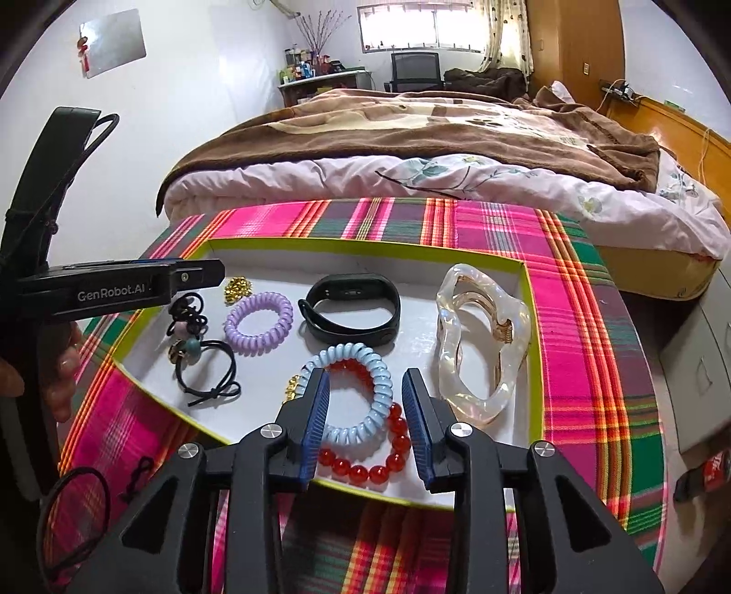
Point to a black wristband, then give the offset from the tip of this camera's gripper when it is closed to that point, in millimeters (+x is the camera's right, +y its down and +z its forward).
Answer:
[352, 307], offset (-9, -36, 69)

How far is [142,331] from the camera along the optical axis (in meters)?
0.181

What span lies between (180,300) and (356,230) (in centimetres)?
17.4

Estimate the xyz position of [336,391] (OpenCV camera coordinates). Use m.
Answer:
(-0.016, 0.049, 0.156)

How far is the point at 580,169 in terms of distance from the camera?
495mm

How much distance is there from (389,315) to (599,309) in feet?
0.571

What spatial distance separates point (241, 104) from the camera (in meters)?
1.513

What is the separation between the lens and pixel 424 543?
0.312ft

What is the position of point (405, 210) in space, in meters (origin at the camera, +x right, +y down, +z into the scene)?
(0.044, -0.102, 0.285)

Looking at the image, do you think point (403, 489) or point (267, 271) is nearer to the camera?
point (403, 489)

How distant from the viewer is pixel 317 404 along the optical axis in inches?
3.86

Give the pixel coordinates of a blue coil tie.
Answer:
(361, 393)

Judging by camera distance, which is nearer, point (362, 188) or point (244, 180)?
point (362, 188)

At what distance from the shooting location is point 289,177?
57.1 centimetres

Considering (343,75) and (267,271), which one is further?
(343,75)

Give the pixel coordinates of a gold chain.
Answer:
(239, 289)

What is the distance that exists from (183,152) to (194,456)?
69.96 inches

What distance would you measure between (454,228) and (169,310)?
264mm

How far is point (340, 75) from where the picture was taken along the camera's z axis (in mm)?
1729

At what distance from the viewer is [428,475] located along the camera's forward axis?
6.6 centimetres

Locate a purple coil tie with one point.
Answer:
[259, 322]
